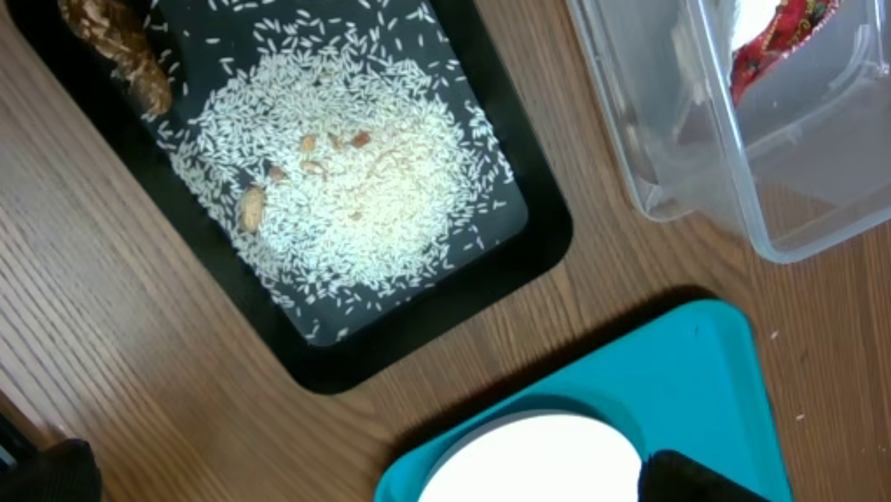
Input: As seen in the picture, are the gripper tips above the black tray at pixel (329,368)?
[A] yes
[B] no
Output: B
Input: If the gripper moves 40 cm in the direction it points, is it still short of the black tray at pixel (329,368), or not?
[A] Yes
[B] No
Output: B
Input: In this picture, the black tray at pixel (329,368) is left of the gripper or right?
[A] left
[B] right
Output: A
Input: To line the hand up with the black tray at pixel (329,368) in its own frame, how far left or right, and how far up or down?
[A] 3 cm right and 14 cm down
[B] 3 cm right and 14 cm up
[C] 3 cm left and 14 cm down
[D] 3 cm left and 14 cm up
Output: C
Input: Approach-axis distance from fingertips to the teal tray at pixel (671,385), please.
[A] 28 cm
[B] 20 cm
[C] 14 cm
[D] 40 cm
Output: A
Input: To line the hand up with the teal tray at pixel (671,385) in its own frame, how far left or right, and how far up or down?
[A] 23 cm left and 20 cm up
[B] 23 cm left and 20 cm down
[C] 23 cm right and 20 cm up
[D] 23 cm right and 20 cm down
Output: D
